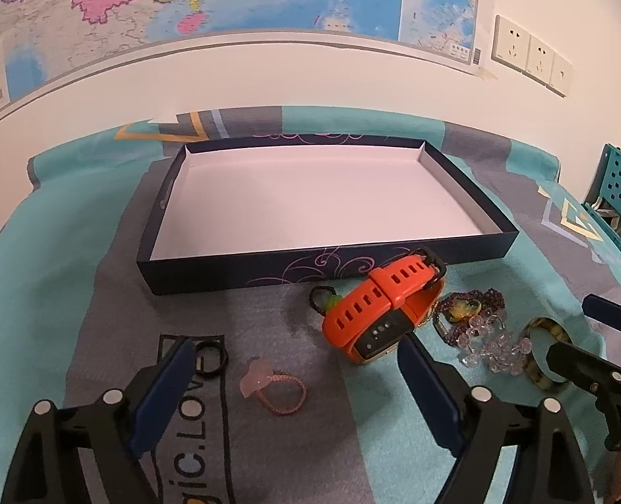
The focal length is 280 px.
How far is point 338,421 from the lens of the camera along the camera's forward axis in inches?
4.81

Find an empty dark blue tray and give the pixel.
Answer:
(454, 258)

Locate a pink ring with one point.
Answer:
(276, 384)

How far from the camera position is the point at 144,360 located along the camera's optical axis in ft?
0.436

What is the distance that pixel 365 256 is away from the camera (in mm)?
178

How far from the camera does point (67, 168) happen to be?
30.1cm

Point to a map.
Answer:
(213,7)

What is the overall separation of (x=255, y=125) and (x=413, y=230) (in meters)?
0.247

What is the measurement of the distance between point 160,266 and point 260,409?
0.325 feet

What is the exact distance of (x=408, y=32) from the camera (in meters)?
0.292

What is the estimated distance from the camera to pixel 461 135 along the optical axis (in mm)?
391

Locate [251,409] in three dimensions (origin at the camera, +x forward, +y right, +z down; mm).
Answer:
(123, -29, 79)

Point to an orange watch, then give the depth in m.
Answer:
(381, 313), 0.112 m

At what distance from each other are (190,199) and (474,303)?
255mm

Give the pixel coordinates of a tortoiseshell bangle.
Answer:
(542, 358)

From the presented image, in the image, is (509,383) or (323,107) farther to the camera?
(323,107)

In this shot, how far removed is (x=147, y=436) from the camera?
5.8 centimetres

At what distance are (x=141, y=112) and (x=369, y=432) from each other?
1.445ft

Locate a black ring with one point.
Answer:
(213, 356)

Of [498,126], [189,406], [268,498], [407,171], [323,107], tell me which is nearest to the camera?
[268,498]

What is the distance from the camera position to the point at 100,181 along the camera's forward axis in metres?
0.281

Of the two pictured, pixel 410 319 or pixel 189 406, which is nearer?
pixel 189 406

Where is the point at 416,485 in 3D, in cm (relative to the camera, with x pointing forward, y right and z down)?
(9.5, 5.4, 11.4)
